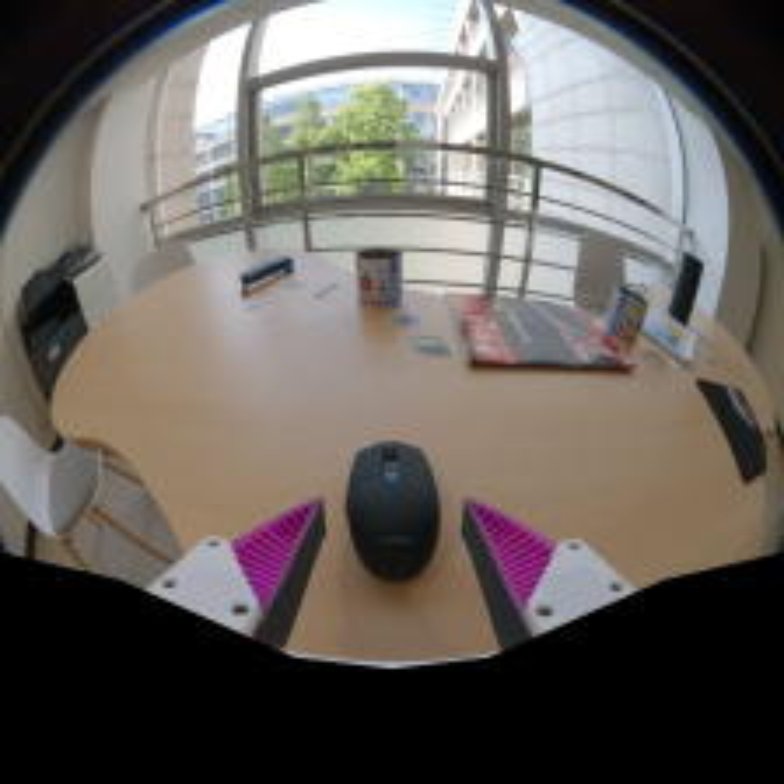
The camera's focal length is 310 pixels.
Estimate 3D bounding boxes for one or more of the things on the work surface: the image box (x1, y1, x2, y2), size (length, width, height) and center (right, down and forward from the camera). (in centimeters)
black computer mouse: [346, 441, 441, 581]; [10.1, 5.9, 3.8]; [0.0, 8.0, 20.0] cm

